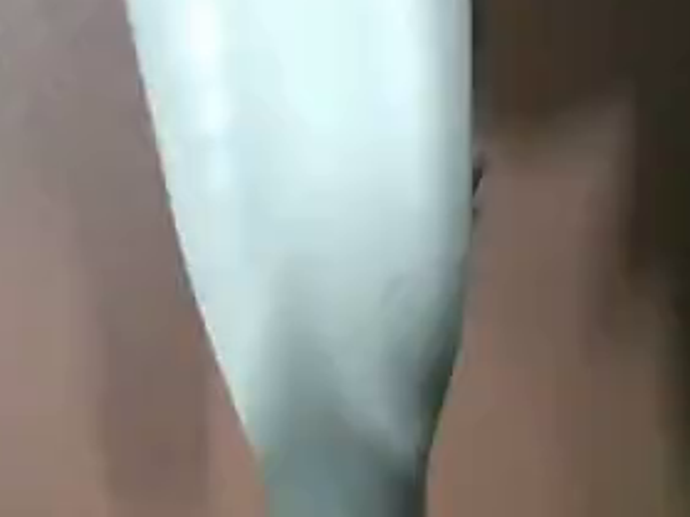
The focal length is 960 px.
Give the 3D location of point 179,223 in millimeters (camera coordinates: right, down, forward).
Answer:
(-18, -4, 109)

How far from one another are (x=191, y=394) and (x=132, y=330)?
2.3cm

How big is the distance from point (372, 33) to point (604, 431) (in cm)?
15.8

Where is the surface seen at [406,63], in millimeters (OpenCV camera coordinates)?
(6, -19, 94)

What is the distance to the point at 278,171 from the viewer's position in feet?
0.327

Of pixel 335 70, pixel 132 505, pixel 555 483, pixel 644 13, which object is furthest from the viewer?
pixel 132 505

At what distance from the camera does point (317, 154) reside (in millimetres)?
99

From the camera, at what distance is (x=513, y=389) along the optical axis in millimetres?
223

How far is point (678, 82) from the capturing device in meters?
0.175

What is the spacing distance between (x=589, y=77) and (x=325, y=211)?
9.6cm

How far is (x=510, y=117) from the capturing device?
0.611 ft

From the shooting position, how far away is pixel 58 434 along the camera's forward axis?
0.860 feet

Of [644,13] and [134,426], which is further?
[134,426]

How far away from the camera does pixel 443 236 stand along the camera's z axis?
0.105 m

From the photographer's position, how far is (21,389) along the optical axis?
0.839ft

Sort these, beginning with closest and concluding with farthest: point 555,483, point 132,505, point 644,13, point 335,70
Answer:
point 335,70 < point 644,13 < point 555,483 < point 132,505

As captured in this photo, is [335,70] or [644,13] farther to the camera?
[644,13]

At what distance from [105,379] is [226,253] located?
15.3 centimetres

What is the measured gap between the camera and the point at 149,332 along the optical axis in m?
0.236

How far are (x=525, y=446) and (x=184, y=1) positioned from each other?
0.167 m

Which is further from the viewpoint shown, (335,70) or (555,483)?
(555,483)

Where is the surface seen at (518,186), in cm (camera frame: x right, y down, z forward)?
(3.6, -1.5, 19.4)

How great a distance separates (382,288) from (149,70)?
0.110ft
